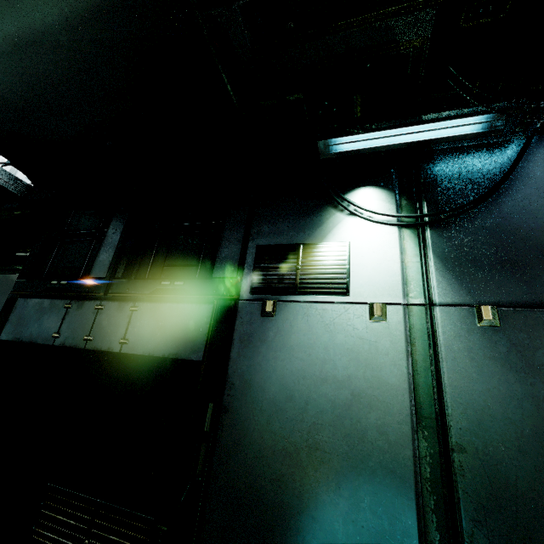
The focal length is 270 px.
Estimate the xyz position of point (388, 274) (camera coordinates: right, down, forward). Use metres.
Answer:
(1.06, 0.02, 2.47)

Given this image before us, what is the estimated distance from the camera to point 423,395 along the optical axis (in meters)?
2.04

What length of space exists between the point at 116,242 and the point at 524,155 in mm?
4596

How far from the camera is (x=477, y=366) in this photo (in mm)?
2018

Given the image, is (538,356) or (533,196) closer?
(538,356)

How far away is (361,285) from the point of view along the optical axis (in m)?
2.50

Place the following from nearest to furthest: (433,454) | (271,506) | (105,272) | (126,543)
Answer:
(433,454), (271,506), (126,543), (105,272)

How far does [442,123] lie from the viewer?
8.23ft

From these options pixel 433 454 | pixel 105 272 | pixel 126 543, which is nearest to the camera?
pixel 433 454

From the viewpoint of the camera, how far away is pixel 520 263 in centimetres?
220

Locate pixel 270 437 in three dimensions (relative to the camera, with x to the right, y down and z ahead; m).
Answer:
(-0.01, 1.36, 2.23)

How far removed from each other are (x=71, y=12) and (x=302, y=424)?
146 inches

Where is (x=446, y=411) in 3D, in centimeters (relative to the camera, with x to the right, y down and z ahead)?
(126, 101, 197)

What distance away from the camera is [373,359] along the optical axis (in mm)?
2234

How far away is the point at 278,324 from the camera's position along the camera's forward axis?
2.59 meters

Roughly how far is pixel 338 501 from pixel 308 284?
1675 mm

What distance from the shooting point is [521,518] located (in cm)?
166

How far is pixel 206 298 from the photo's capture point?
115 inches

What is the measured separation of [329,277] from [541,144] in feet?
7.60

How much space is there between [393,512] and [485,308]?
163cm

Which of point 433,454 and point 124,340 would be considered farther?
point 124,340

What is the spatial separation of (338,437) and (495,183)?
264 cm
